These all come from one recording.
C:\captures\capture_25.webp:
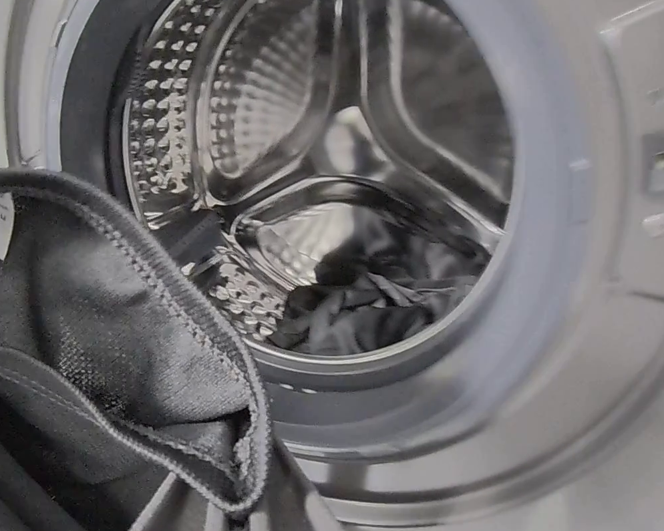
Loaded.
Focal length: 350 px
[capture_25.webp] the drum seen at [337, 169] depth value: 430 mm.
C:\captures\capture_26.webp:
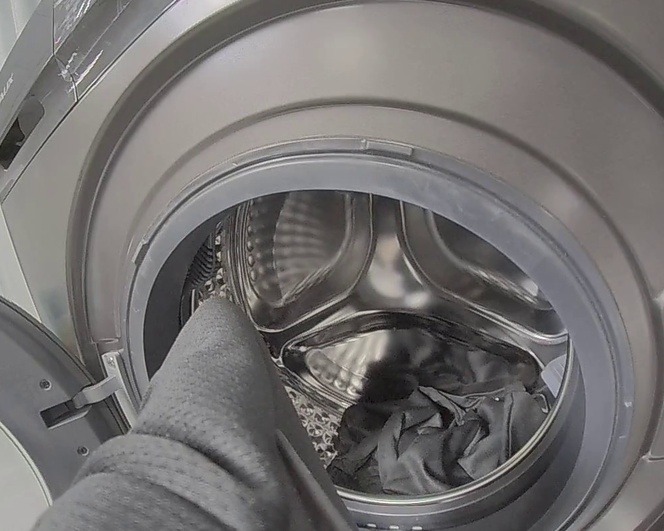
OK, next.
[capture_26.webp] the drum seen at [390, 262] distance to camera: 450 mm.
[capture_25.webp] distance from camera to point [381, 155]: 405 mm.
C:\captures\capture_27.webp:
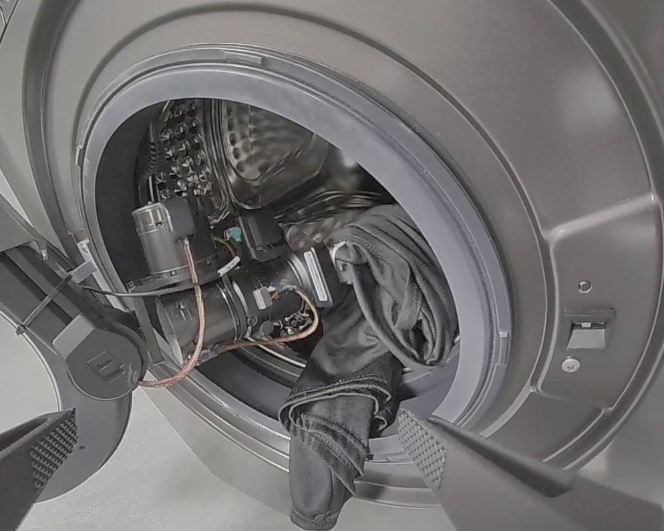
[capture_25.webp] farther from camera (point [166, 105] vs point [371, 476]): Point [166, 105].
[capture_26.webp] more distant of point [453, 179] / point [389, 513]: Point [389, 513].
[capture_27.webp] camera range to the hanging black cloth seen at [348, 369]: 296 mm.
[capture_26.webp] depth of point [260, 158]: 156 mm.
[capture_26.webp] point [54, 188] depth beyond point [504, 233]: 74 mm.
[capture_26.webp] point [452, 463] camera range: 375 mm.
